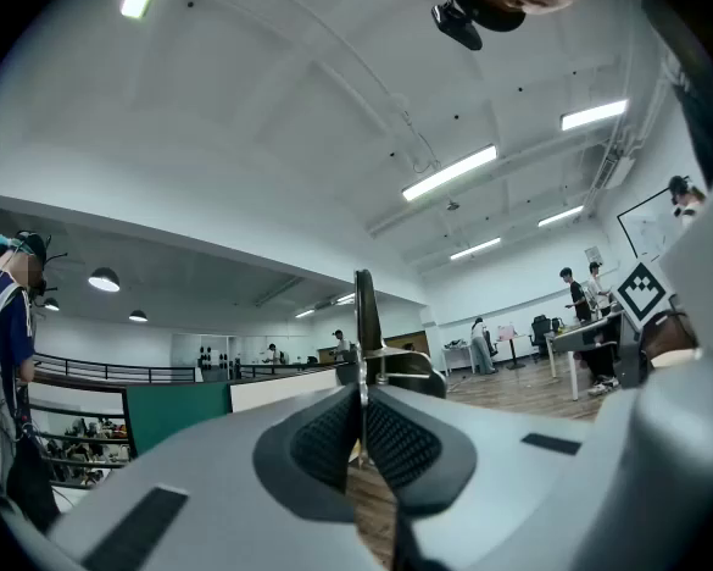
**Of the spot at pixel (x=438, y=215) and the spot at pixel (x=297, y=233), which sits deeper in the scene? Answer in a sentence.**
In terms of distance to the camera, between the spot at pixel (x=438, y=215) and the spot at pixel (x=297, y=233) the larger belongs to the spot at pixel (x=438, y=215).

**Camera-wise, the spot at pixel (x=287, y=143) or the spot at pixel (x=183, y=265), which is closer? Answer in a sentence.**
The spot at pixel (x=287, y=143) and the spot at pixel (x=183, y=265) differ in depth, and the closer of them is the spot at pixel (x=287, y=143).

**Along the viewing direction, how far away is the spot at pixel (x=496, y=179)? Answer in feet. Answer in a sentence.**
The picture puts the spot at pixel (x=496, y=179) at a depth of 7.9 ft.

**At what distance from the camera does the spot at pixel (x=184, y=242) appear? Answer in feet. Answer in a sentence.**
The depth of the spot at pixel (x=184, y=242) is 4.1 ft.

